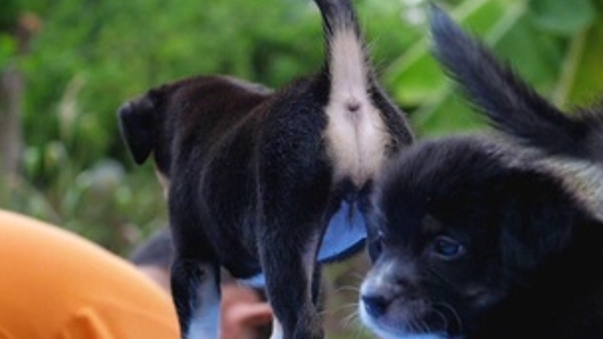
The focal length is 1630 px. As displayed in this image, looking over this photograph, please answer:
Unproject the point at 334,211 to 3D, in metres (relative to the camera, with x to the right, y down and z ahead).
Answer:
(0.06, 0.08, 3.20)

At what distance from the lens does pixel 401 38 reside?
17.4 metres

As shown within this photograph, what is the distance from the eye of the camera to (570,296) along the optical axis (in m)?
2.73

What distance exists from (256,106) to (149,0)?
14.0 meters

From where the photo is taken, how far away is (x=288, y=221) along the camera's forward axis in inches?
123

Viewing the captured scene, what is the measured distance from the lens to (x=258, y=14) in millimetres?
18568

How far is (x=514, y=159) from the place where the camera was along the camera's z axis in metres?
2.87

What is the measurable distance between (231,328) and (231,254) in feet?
7.99

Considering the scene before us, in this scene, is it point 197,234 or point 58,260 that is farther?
point 58,260

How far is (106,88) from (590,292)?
13.4 metres

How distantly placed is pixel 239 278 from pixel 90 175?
30.7ft

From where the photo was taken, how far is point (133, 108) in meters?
3.90

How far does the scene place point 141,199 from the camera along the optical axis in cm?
1272

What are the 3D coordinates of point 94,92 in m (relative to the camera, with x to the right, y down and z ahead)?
(-1.96, -0.73, 15.76)

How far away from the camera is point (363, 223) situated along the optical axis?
331 centimetres

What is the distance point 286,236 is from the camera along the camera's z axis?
3.12 m

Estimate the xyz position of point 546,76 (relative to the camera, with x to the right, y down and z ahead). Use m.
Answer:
(1.30, -0.50, 8.63)

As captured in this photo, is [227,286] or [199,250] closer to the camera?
[199,250]

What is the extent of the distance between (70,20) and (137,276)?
1129 centimetres

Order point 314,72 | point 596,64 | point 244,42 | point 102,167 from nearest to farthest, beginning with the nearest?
point 314,72 < point 596,64 < point 102,167 < point 244,42

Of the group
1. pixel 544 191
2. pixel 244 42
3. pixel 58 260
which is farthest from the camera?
pixel 244 42

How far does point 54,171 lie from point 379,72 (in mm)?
9009
